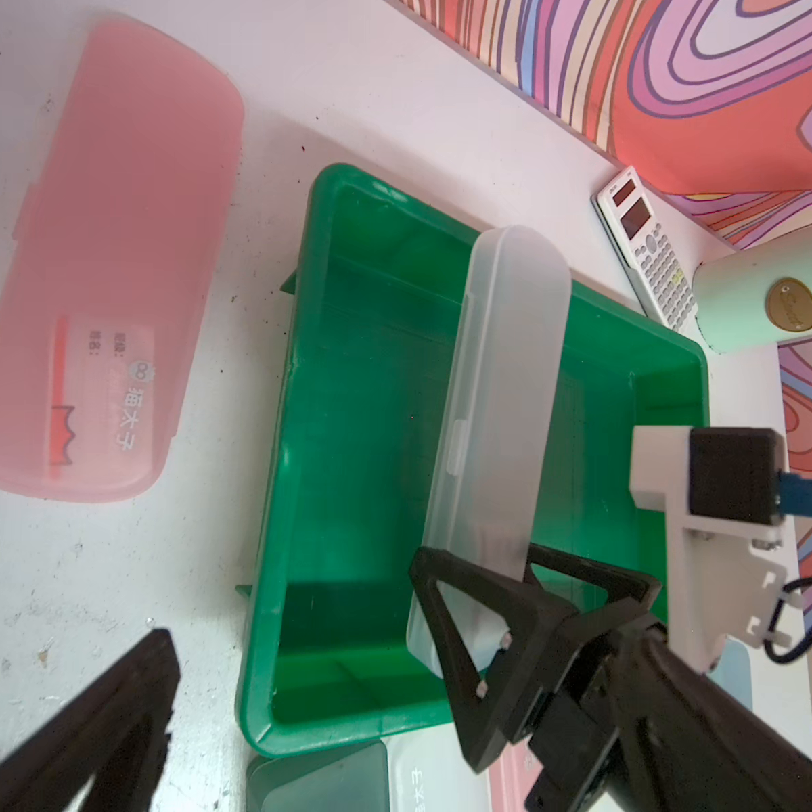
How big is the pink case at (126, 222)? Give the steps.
True size ≈ 21.9 cm
Edges: (47, 498), (179, 43)
Size in pixels = sqrt((179 - 47)^2 + (498 - 43)^2) = 474 px
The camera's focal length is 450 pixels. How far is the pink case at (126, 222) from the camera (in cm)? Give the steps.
Distance from the camera = focal length * true size / size in pixels = 450 * 21.9 / 474 = 20.8 cm
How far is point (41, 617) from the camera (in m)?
0.190
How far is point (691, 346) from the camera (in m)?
0.386
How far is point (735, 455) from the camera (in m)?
0.175
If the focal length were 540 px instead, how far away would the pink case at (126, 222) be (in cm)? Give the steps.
Distance from the camera = focal length * true size / size in pixels = 540 * 21.9 / 474 = 24.9 cm
